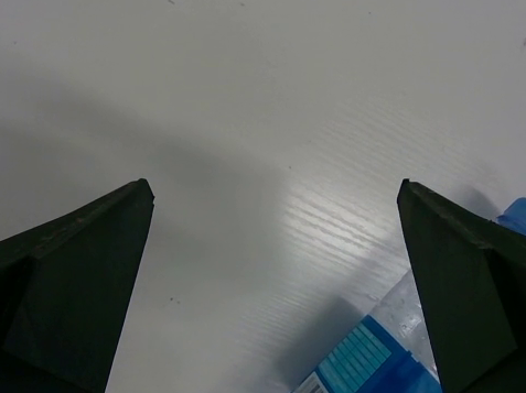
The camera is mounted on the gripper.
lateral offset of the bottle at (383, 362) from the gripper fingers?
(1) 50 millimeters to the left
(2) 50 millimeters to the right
(2) 50 millimeters to the right
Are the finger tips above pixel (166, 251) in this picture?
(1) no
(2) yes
(2) yes
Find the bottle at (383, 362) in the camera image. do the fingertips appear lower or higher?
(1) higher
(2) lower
(1) higher
